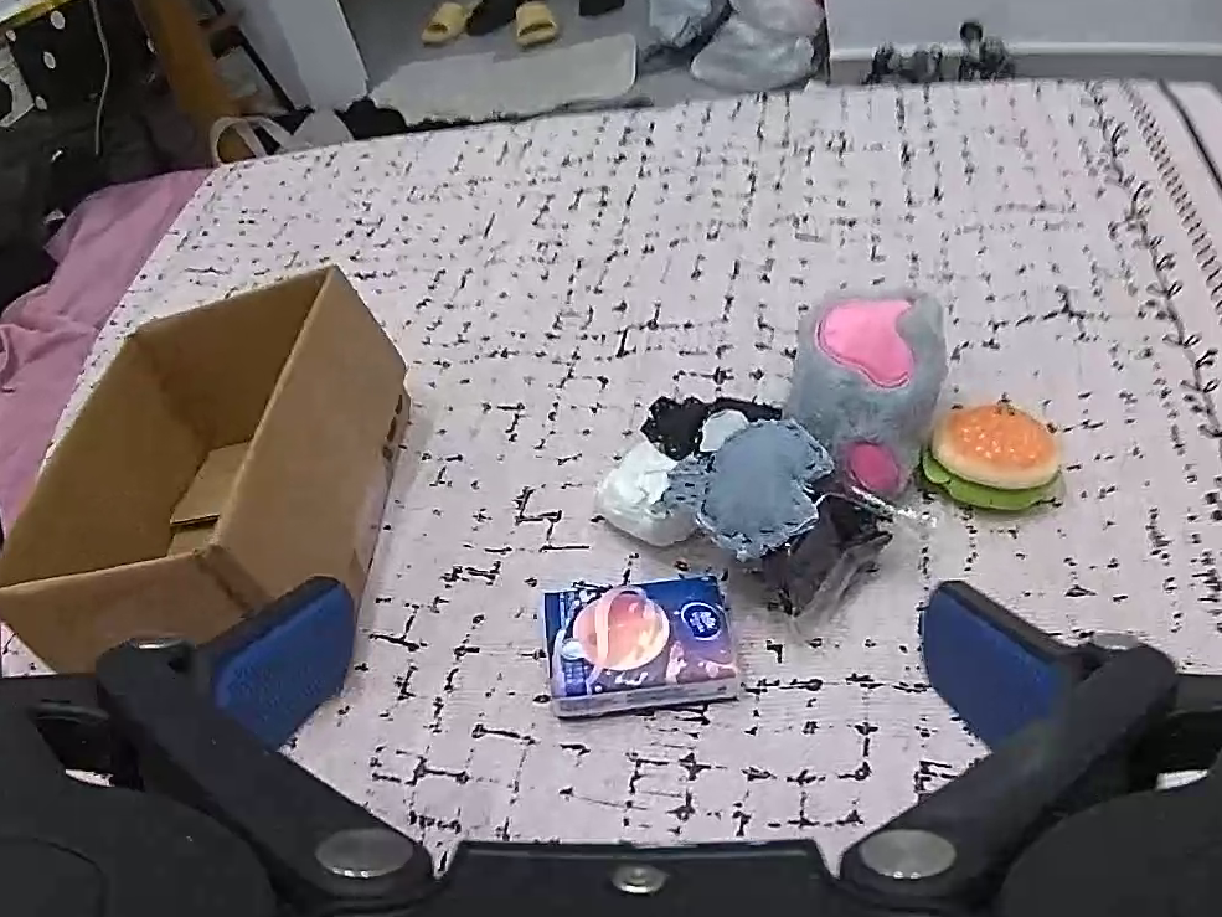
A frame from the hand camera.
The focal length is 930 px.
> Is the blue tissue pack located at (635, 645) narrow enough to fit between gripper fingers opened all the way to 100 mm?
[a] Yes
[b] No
a
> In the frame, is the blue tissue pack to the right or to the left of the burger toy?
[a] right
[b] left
b
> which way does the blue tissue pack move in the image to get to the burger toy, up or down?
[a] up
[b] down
a
